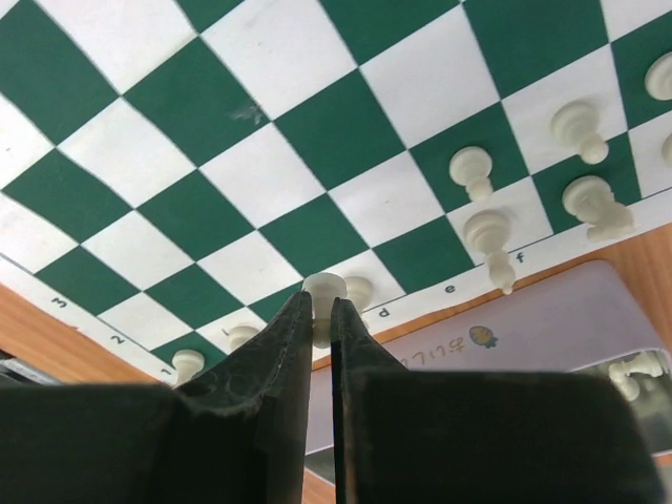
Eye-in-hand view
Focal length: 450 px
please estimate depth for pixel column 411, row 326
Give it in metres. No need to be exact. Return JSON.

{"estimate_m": 0.25}

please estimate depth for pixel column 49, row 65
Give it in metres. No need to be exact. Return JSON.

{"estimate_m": 0.15}

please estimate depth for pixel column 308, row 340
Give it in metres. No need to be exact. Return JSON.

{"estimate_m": 0.10}

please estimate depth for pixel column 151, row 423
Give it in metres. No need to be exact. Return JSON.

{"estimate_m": 0.03}

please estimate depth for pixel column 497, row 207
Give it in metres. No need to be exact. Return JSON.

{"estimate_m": 0.19}

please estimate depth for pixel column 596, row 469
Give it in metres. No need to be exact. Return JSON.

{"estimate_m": 0.03}

